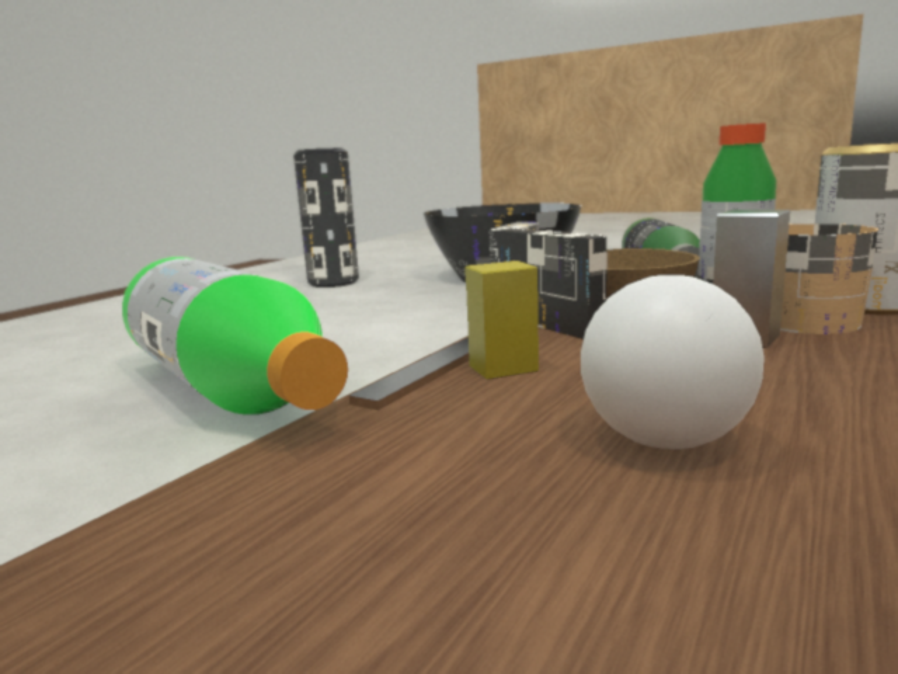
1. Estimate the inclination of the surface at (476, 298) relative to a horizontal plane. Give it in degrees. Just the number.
90
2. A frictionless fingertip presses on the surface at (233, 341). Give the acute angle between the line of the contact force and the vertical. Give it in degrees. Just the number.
64
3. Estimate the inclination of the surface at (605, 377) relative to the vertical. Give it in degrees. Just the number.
0
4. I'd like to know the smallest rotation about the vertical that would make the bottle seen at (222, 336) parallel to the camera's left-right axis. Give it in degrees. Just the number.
52
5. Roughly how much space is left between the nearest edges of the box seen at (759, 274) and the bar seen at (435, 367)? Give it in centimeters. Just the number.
12.6
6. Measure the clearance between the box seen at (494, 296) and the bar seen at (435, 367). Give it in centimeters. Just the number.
0.7
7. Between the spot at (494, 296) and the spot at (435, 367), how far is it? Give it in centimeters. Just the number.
5.2
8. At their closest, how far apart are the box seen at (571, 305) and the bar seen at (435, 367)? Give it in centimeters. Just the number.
4.0
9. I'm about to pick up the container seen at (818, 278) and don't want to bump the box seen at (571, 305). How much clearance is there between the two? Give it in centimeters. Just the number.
10.2
